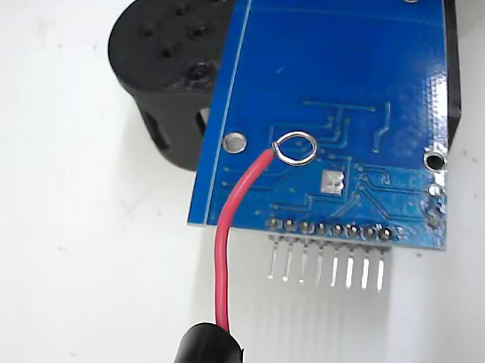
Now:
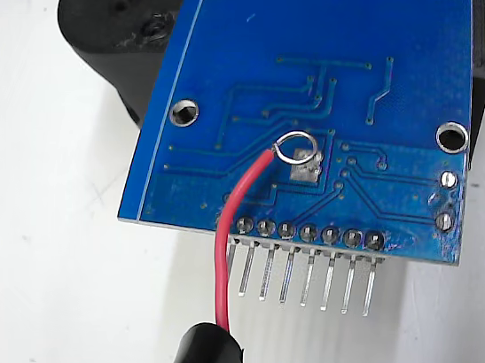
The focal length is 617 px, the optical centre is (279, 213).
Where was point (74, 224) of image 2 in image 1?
[108, 236]
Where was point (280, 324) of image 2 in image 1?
[294, 311]
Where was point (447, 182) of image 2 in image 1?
[433, 192]
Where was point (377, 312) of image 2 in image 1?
[371, 299]
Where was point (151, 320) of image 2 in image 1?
[184, 314]
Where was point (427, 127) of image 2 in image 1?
[417, 153]
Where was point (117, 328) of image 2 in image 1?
[154, 321]
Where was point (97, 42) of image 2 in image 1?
[149, 83]
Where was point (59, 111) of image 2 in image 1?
[86, 139]
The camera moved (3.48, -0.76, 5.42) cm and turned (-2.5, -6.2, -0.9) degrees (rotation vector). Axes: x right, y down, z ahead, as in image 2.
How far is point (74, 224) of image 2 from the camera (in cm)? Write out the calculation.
Same point in image 1: (108, 236)
Lens distortion: too large to triangulate
Depth by eye ≈ 24.9 cm
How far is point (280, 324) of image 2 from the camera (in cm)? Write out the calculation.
Same point in image 1: (294, 311)
Lens distortion: small
Without the rotation = (294, 311) rotated by (2.5, 6.2, 0.9) degrees = (360, 285)
Shift in x = 360 - 280 = 80 px
Pixels from centre = 360 - 279 = 81 px
Depth = (focal length * move right - pixels from centre * move ahead) / shift = (617 * 3.48 - 81 * 5.42) / 80 = (2147.16 - 439.02) / 80 = 1708.14 / 80 = 21.4 cm
